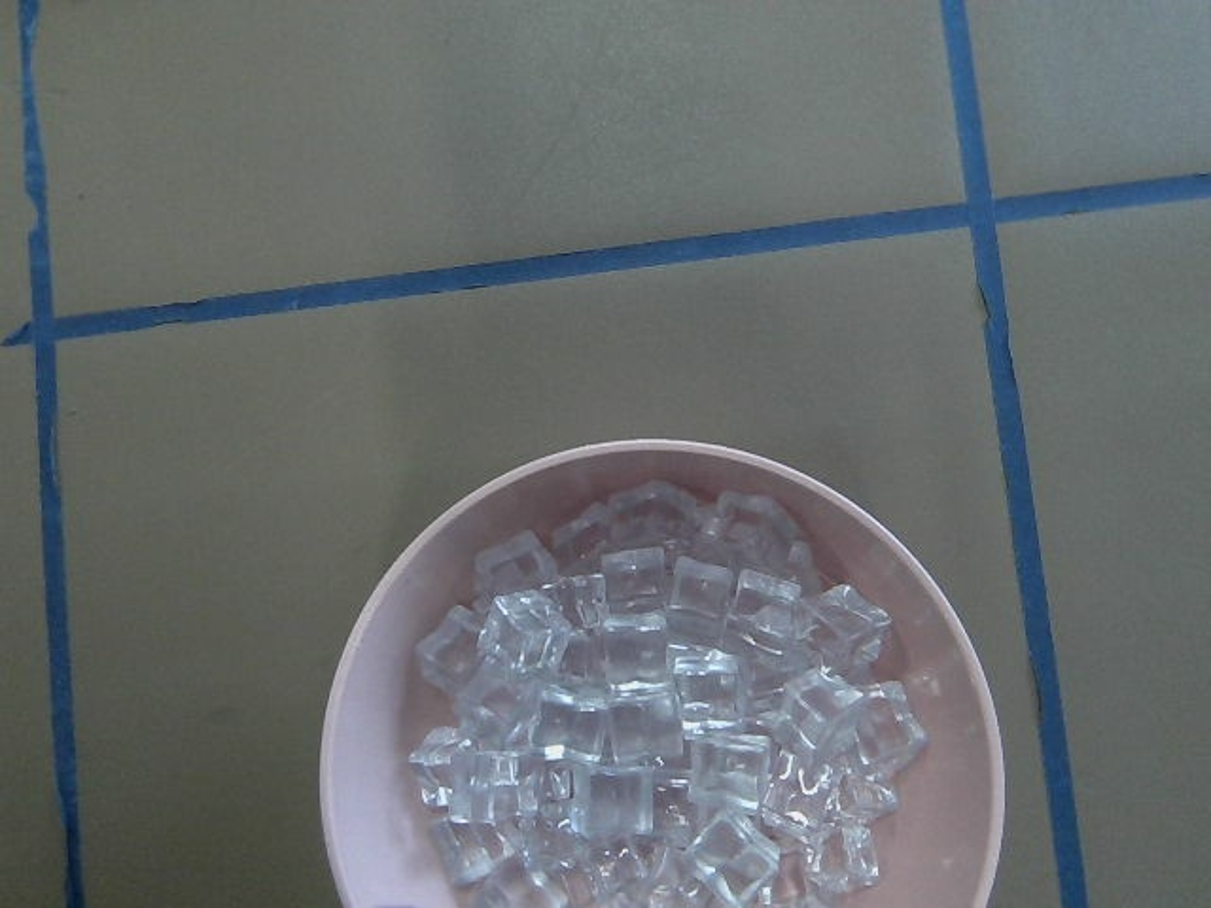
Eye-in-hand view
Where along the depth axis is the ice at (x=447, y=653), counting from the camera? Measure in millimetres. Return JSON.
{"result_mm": 314}

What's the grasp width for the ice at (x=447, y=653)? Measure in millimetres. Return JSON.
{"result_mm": 20}

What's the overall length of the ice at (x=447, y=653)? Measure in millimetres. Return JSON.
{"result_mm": 28}

